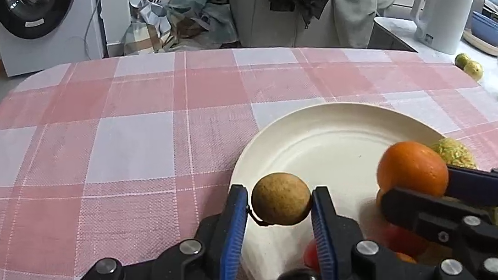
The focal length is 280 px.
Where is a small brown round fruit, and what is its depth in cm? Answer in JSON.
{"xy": [281, 199], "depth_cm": 13.6}
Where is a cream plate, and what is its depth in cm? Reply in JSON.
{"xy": [333, 126], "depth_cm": 27.8}
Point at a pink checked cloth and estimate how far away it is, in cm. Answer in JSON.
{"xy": [103, 154], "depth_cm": 23.2}
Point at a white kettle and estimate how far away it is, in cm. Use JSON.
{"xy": [447, 12], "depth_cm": 78.3}
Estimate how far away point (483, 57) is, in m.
0.938
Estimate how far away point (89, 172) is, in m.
0.213
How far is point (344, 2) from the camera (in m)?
1.274
